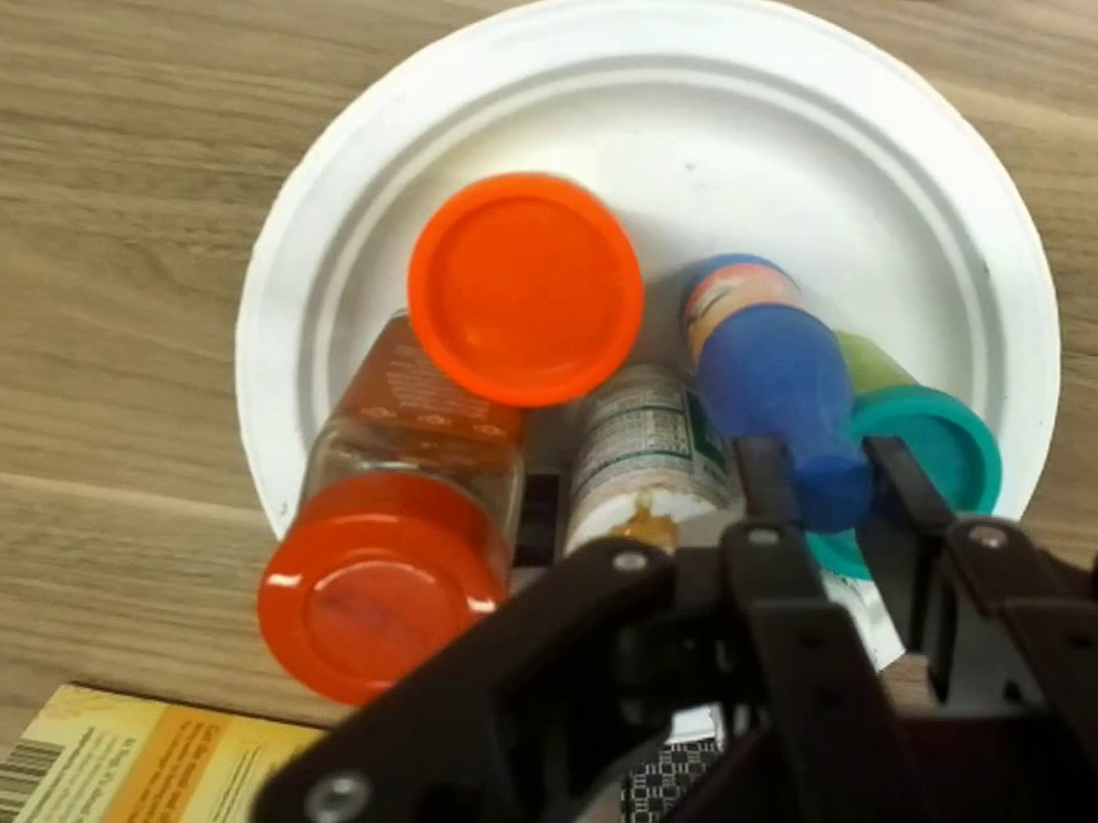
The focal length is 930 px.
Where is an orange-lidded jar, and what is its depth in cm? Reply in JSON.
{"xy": [526, 290], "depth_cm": 20.1}
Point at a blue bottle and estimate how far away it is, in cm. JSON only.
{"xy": [776, 368], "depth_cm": 18.4}
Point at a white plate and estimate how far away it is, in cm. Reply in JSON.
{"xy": [650, 24], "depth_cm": 21.6}
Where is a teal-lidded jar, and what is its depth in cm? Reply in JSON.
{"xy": [947, 442], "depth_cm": 19.9}
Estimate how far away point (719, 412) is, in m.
0.188
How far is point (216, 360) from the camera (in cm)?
26.3
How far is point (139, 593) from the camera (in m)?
0.291
